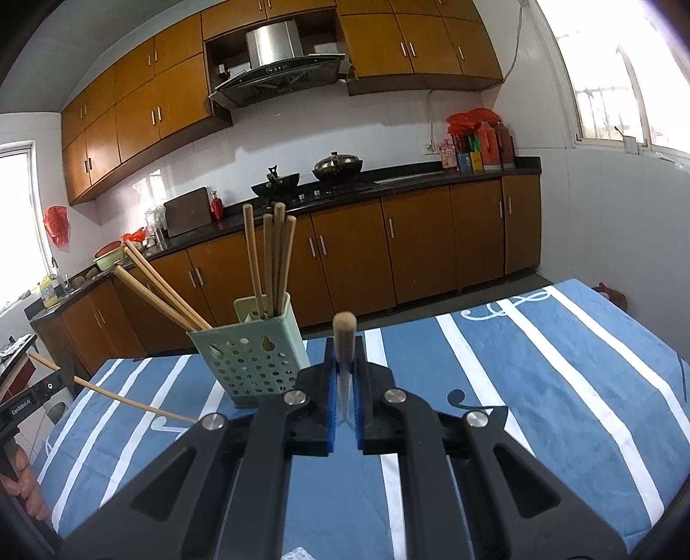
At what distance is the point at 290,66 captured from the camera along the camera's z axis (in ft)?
3.666

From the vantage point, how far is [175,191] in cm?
169.7

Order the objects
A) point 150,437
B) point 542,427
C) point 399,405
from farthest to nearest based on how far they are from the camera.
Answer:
1. point 150,437
2. point 542,427
3. point 399,405

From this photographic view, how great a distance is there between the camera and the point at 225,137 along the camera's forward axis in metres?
1.600

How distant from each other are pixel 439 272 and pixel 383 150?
967 mm

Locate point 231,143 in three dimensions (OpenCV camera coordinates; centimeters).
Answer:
(-81.7, -100.3, 162.3)

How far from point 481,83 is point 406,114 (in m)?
0.670

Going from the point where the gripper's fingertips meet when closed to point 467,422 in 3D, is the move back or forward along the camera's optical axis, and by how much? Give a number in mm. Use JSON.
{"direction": "back", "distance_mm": 68}

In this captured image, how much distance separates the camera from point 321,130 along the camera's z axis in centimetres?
165.8

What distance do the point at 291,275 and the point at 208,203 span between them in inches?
36.88

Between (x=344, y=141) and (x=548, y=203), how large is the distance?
148.5 centimetres

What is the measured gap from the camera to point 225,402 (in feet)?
1.128

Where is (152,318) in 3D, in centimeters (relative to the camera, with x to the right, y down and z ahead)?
(-132.1, 26.5, 146.9)

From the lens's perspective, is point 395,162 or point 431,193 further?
point 395,162

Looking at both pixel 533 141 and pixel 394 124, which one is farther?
pixel 394 124

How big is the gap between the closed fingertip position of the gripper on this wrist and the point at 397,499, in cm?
18.3

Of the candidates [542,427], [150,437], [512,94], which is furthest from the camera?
[512,94]

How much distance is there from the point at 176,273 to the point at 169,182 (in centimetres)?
87.6

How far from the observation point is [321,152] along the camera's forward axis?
171.6 centimetres

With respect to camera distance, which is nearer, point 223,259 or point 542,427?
point 542,427

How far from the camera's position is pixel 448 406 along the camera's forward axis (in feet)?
0.896

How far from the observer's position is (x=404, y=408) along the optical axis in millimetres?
69

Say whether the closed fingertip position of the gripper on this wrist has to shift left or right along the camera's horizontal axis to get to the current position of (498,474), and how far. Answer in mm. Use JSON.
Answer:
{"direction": "right", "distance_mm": 35}

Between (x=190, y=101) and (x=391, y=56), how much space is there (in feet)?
4.174

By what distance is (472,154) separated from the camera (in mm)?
1574

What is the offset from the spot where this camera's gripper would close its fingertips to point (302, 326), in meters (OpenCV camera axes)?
(-0.254, 0.245, 1.465)

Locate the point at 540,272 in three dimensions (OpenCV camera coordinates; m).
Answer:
(1.466, -0.061, 1.581)
